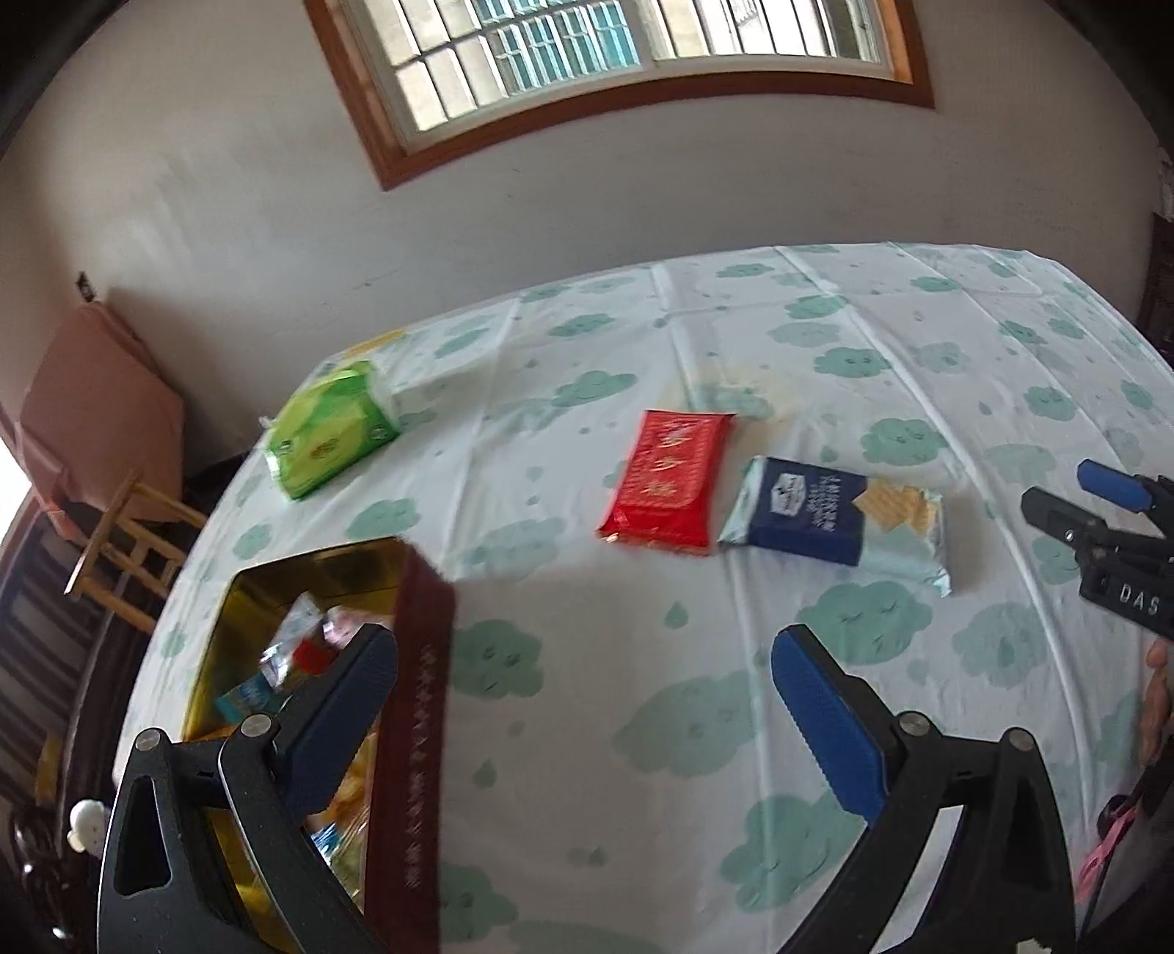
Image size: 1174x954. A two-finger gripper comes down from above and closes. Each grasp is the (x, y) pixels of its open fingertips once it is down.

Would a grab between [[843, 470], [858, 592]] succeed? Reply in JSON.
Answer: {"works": true}

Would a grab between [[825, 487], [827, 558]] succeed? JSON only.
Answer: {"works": false, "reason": "too_narrow"}

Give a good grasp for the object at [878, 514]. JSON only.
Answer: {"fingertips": [[841, 466], [857, 597]]}

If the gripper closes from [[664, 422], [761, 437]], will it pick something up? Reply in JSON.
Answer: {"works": false, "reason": "finger_hits_object"}

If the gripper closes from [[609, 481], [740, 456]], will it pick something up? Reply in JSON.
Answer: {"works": true}

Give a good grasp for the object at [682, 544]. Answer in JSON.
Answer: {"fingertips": [[616, 467], [735, 476]]}

